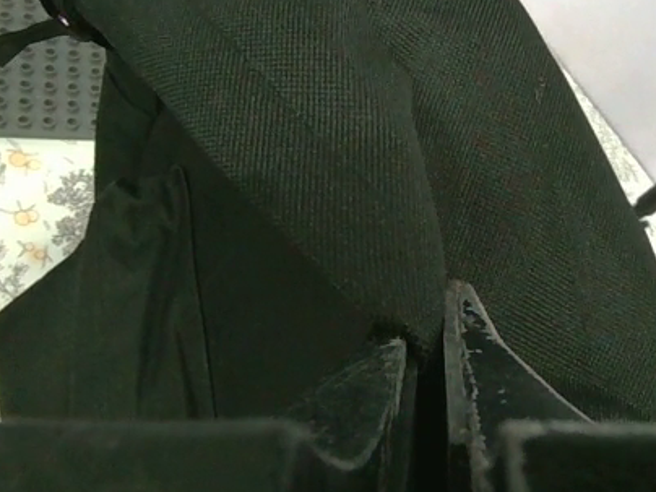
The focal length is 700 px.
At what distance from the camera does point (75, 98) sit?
22.37 inches

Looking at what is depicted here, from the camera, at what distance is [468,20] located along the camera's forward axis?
16.1cm

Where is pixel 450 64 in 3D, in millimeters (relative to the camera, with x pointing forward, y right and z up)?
(157, 28, 42)

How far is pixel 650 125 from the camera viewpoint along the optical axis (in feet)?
2.263

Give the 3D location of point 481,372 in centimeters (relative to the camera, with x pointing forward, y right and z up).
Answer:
(9.1, 2.0, -1.7)

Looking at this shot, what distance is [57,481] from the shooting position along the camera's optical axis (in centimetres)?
3.5

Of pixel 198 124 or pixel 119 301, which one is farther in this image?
pixel 119 301

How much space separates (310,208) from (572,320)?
65 millimetres

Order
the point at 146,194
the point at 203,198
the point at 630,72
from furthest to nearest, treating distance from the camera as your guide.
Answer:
the point at 630,72, the point at 146,194, the point at 203,198

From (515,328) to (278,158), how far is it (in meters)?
0.062

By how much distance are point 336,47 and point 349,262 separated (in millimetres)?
46

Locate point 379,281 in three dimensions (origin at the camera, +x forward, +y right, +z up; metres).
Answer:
(0.119, 0.009, -0.006)

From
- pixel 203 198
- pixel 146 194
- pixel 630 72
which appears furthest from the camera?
pixel 630 72

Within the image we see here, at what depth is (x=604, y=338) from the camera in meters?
0.150

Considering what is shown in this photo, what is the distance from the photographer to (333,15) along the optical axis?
0.145 metres

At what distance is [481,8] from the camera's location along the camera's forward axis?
0.162 meters

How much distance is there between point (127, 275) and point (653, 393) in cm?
24.2

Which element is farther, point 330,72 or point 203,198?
point 203,198

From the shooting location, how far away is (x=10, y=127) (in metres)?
0.545

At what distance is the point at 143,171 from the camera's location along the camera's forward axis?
0.345 m

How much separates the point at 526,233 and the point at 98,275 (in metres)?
0.235

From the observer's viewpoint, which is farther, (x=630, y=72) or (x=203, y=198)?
(x=630, y=72)
